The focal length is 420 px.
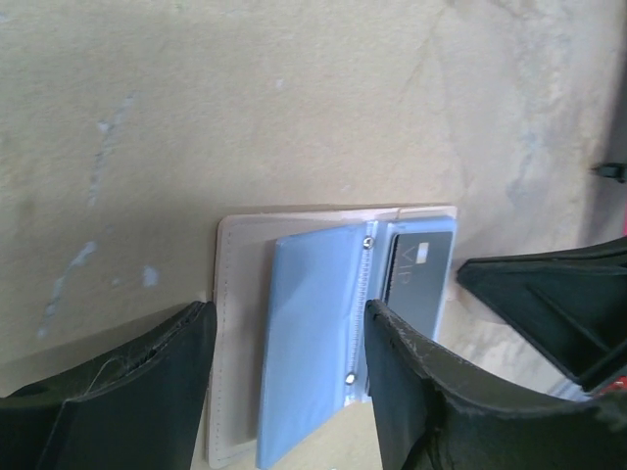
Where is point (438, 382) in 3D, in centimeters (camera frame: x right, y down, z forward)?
(2.3, 2.7, 7.7)

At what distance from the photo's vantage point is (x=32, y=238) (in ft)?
0.364

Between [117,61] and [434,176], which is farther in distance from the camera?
[434,176]

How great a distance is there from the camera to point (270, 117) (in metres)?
0.154

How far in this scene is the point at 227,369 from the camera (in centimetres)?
16.4

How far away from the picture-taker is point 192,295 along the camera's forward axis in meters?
0.147

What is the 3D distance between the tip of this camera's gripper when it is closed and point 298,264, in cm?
2.8

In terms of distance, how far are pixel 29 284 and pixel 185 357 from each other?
1.86 inches

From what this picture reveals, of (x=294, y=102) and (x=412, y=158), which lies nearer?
(x=294, y=102)

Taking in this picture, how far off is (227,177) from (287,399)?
0.099 m

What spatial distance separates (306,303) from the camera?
0.178 meters

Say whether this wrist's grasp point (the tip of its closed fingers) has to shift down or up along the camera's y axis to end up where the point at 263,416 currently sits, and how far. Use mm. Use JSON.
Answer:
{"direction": "down", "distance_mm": 48}

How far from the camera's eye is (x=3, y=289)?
0.109 meters

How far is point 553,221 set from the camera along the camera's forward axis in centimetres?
37.5

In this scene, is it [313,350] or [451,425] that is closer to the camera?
[451,425]

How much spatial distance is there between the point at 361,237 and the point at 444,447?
0.438 feet

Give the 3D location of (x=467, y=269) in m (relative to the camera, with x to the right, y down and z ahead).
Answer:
(0.087, 0.020, 0.238)

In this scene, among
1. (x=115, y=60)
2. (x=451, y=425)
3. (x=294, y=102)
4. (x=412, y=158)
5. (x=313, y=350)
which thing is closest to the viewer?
(x=451, y=425)

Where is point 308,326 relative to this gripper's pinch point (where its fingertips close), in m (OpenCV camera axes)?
(0.007, 0.013, 0.034)

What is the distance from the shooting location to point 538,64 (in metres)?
0.288

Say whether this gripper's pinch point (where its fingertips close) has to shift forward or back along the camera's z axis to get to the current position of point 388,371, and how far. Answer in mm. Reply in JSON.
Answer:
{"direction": "back", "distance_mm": 40}

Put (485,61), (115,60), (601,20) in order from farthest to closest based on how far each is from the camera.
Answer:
(601,20) → (485,61) → (115,60)

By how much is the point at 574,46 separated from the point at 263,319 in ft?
1.061

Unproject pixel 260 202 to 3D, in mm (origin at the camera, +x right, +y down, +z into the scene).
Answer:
(-20, -12, 158)

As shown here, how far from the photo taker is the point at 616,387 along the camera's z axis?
0.202 metres

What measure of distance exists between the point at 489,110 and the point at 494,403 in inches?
9.18

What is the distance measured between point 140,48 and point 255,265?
0.082 meters
